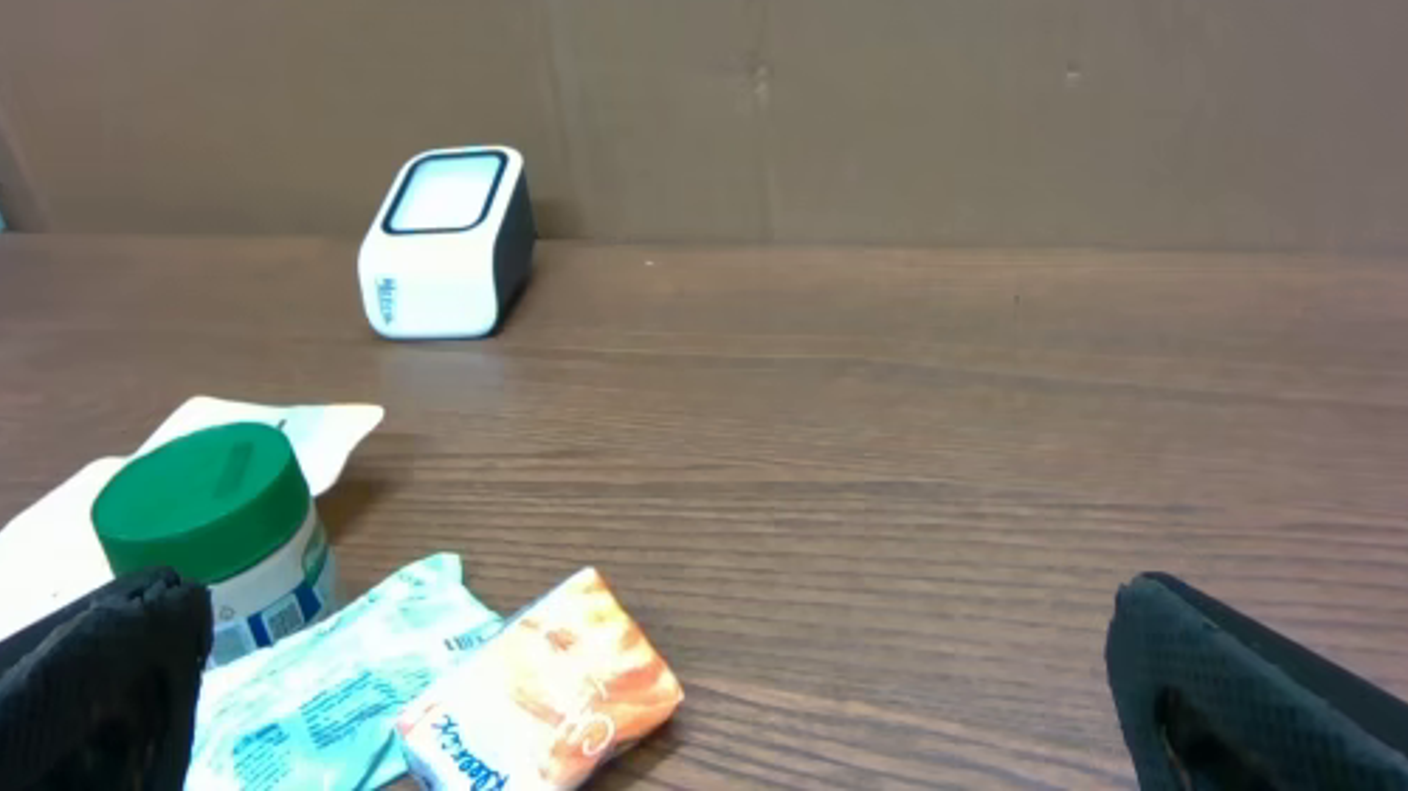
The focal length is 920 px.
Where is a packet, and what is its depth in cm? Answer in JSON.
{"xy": [561, 693], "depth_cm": 27.4}
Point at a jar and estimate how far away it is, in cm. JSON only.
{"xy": [206, 508], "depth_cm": 29.8}
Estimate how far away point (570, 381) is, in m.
0.51
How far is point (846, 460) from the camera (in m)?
0.42
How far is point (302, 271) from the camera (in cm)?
71.5
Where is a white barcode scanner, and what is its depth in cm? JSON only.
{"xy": [449, 240], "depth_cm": 56.2}
